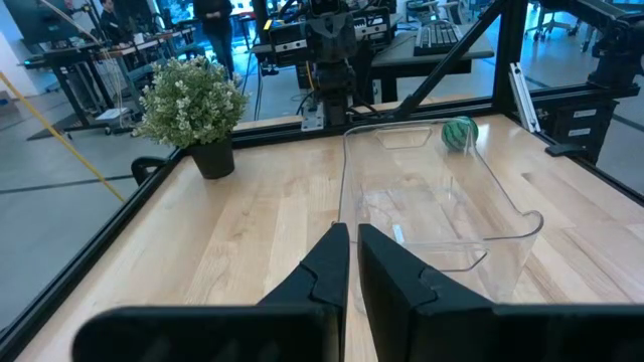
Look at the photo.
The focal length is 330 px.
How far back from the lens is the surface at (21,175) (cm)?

322.3

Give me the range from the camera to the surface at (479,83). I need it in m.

0.927

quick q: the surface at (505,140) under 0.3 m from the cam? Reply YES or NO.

NO

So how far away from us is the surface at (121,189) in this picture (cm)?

269.8

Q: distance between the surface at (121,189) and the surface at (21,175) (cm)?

143.9

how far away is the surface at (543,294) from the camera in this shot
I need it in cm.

31.8

